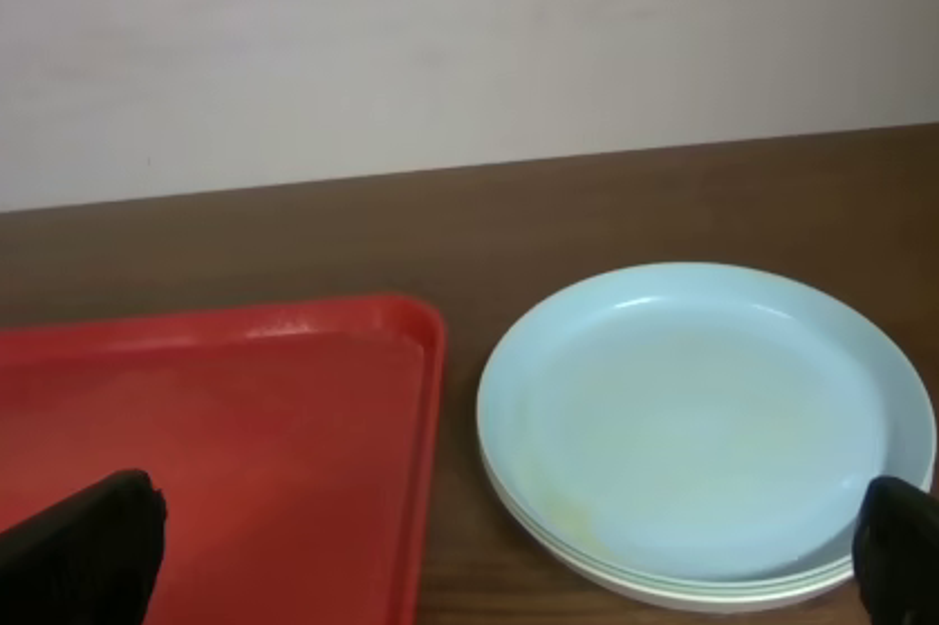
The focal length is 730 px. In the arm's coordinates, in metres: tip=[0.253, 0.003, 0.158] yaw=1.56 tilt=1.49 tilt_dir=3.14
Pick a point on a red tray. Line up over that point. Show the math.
Red tray: at (265, 402)
Spot straight below the gripper: below the image
Offset right in the image ≈ -0.146 m
Offset up in the image ≈ 0.225 m
Image right, in the arm's axes = (cos(yaw), sin(yaw)) = (cos(1.56), sin(1.56)) = (0.011, 1.000)
Image up, in the arm's axes = (-sin(yaw), cos(yaw)) = (-1.000, 0.011)
Move = offset right × image right + offset up × image up = -0.146 × (0.011, 1.000) + 0.225 × (-1.000, 0.011) = (-0.227, -0.144) m
Target = tip + move = (0.253, 0.003) + (-0.227, -0.144) = (0.026, -0.141) m
Distance to move = √((-0.227)² + (-0.144)²) = 0.269 m
Lined up to begin with (within 0.02 m)? 0.269 ≥ 0.02, so no
